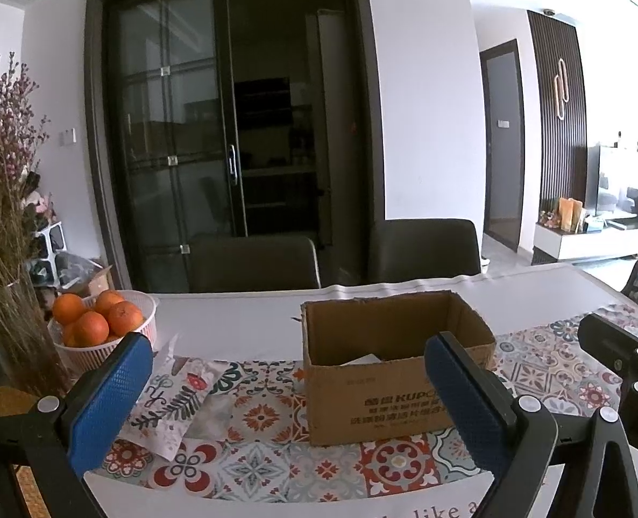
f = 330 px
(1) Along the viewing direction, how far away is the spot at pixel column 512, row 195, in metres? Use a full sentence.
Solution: The camera is separated from the spot at pixel column 512, row 195 by 3.146 metres.
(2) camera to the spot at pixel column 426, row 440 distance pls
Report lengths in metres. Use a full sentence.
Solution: From the viewpoint of this photo, the spot at pixel column 426, row 440 is 0.388 metres away.
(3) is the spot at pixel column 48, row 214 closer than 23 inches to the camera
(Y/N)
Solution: N
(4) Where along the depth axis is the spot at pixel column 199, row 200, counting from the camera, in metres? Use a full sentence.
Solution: The spot at pixel column 199, row 200 appears at a camera distance of 1.680 metres.
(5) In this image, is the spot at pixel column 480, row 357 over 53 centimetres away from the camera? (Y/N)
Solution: N
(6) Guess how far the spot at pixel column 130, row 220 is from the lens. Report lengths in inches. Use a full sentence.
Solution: The estimated depth of the spot at pixel column 130, row 220 from the camera is 66.6 inches.
